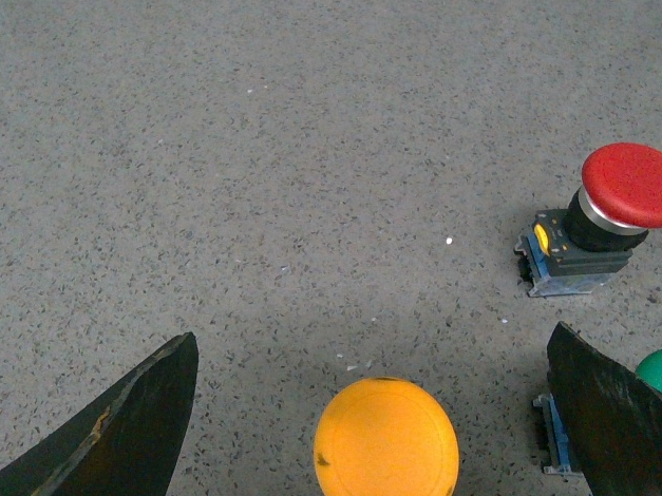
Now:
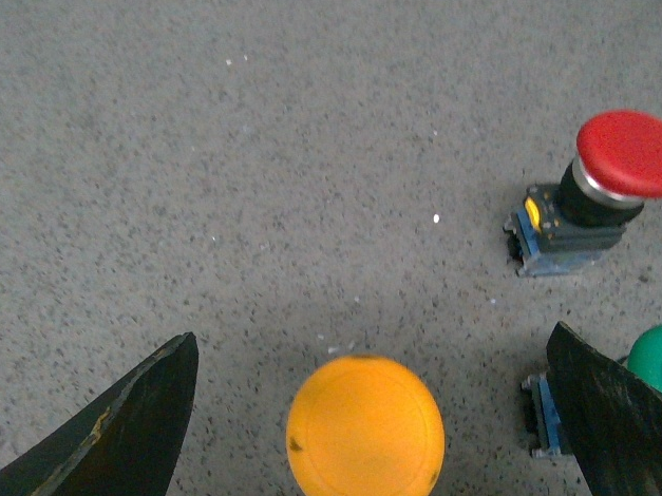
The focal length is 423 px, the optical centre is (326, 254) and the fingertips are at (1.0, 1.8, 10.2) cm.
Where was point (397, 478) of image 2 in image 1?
[415, 492]
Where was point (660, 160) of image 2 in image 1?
out of view
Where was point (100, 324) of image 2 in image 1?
[133, 343]
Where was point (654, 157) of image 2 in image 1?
[656, 189]
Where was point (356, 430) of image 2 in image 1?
[378, 446]
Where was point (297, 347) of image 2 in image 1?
[317, 365]
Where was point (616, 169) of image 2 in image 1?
[620, 200]
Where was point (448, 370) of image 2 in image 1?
[461, 388]
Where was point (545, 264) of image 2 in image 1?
[555, 285]
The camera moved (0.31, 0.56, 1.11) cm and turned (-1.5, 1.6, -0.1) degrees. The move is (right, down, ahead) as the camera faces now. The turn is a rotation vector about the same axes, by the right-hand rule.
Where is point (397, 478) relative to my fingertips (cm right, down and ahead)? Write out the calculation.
In image 1: (415, 492)
Lens distortion: small
Corrected for the turn = (415, 492) rotated by (1.5, -1.6, 0.1) degrees = (401, 477)
Parallax in x = 401 - 397 = 4 px, too small to triangulate
Depth ≈ 9.3 cm
Right of the camera = (x - centre x) * depth / focal length = (397 - 326) * 9.3 / 423 = 1.6 cm
Down from the camera = (y - centre y) * depth / focal length = (478 - 254) * 9.3 / 423 = 4.9 cm
From the fingertips = (right, down, depth) - fingertips = (1.6, 4.9, 9.3) - (1.0, 1.8, 10.2) = (0.6, 3.1, -0.9) cm
Between the fingers? no
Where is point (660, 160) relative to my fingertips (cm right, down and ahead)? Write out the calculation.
In image 1: out of view, so can't triangulate
Depth ≈ 14.1 cm
Right of the camera ≈ 11.3 cm
Down from the camera ≈ -3.2 cm
From the fingertips = (right, down, depth) - fingertips = (11.3, -3.2, 14.1) - (1.0, 1.8, 10.2) = (10.3, -5.0, 3.9) cm
Between the fingers? no
